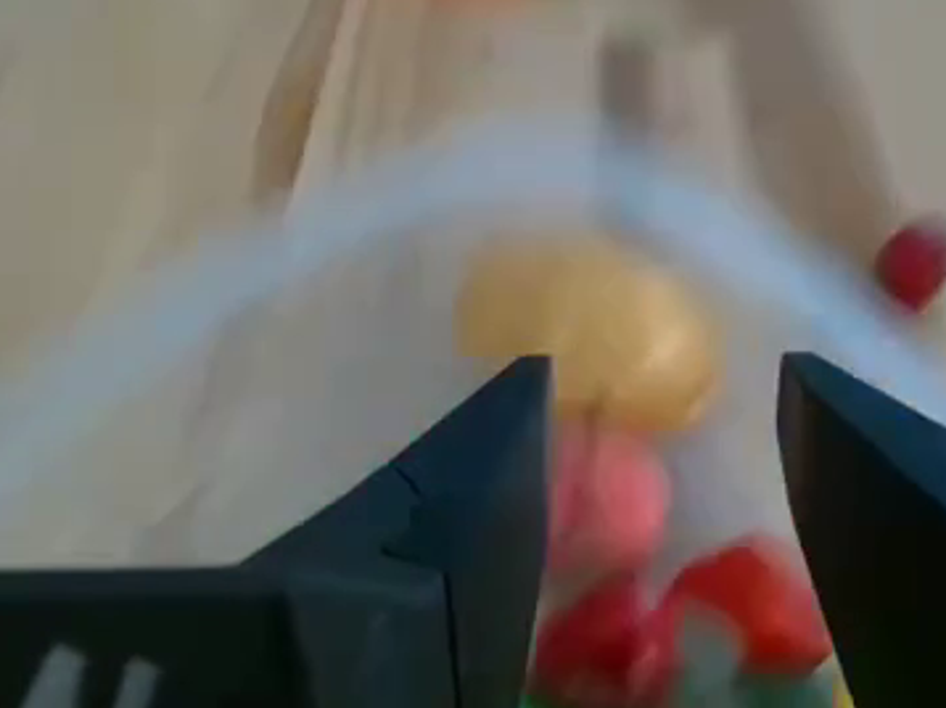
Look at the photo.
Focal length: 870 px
Give the lateral move that would center the gripper on the tan potato at 569,297.

1.6 cm left

Would the hand remain short of the tan potato at 569,297 following a 4 cm forward move along its axis? Reply YES or NO.

YES

